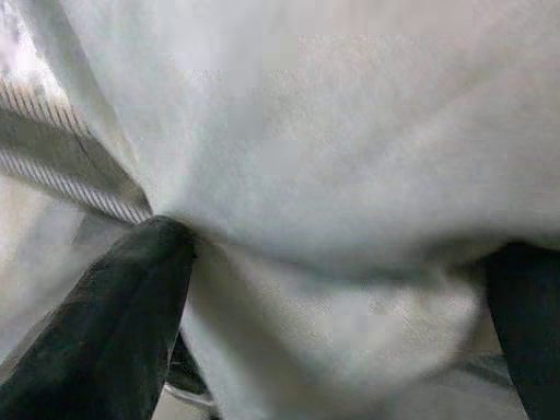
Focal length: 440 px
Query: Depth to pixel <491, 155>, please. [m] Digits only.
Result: 0.062
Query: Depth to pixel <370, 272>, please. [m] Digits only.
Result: 0.084
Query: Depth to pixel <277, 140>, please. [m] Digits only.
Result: 0.071
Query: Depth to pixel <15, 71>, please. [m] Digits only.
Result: 0.269
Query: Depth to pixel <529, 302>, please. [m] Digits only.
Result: 0.072
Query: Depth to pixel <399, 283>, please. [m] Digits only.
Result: 0.086
